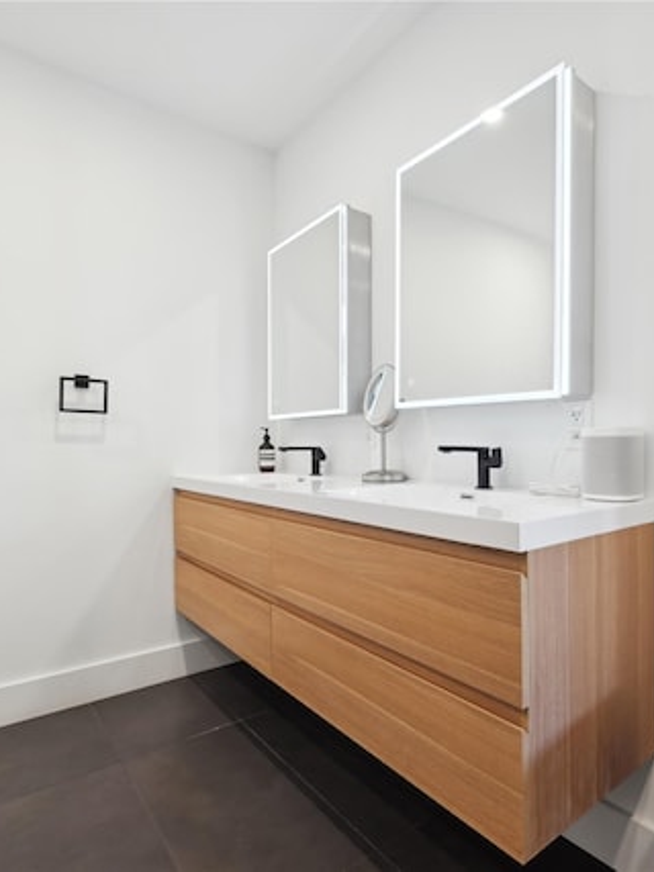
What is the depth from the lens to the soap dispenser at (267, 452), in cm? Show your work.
Edge pixels: (267, 427), (267, 473)
True size across the view ≈ 22.2 cm
Size in pixels = 473 - 427 = 46 px
Focal length ≈ 550 px
Depth = focal length * true size / size in pixels = 550 * 22.2 / 46 = 265.4 cm
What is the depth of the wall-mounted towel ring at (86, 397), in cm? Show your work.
Edge pixels: (57, 394), (109, 394)
True size across the view ≈ 21.2 cm
Size in pixels = 109 - 57 = 52 px
Depth = focal length * true size / size in pixels = 550 * 21.2 / 52 = 224.2 cm
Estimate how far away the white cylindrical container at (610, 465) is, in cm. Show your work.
Edge pixels: (613, 428), (613, 501)
True size across the view ≈ 16.8 cm
Size in pixels = 501 - 428 = 73 px
Depth = focal length * true size / size in pixels = 550 * 16.8 / 73 = 126.6 cm
